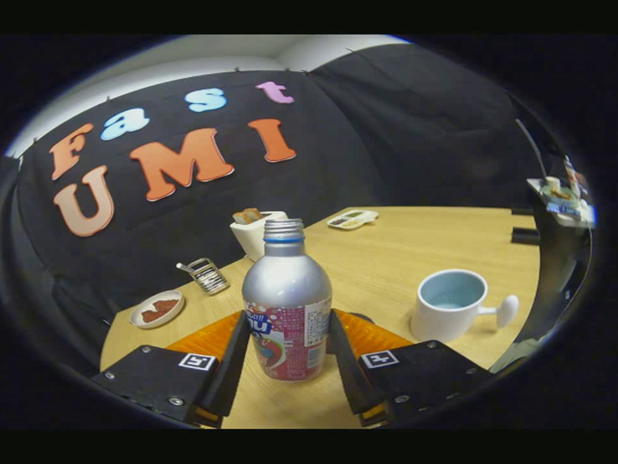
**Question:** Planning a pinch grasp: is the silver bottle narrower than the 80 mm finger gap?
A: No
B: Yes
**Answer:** B

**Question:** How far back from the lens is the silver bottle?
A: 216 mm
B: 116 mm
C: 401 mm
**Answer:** B

